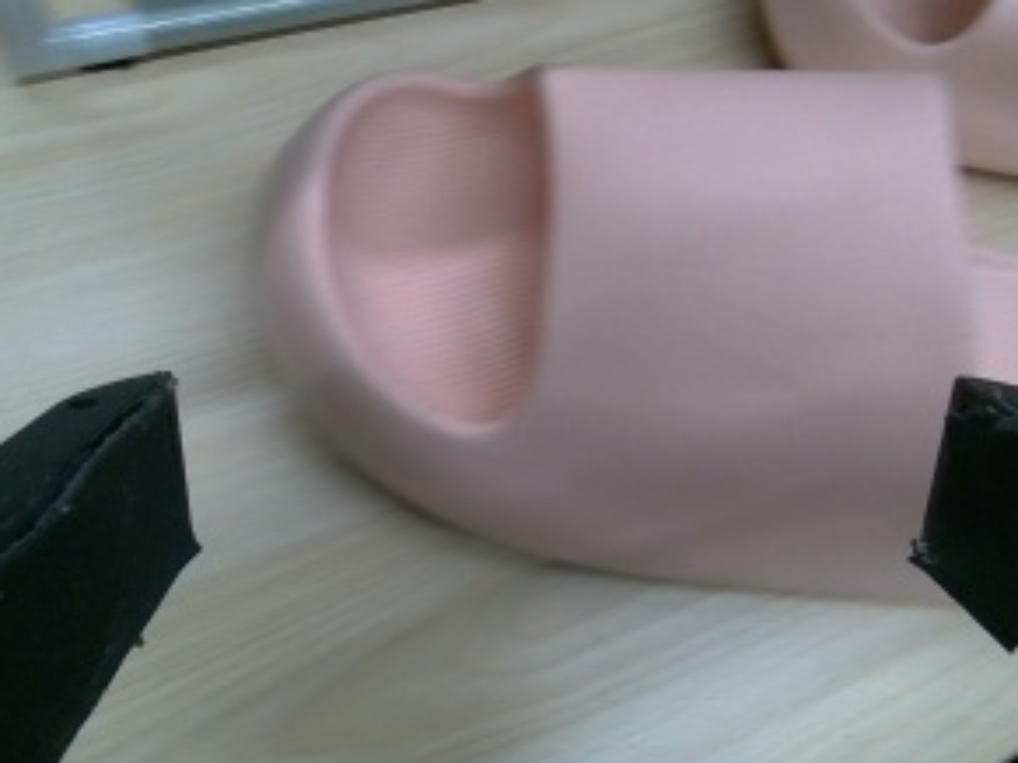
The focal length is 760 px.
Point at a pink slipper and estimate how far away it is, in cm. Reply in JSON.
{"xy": [638, 302], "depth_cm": 14.3}
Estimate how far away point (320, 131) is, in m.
0.16
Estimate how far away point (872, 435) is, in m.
0.15
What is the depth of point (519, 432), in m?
0.15
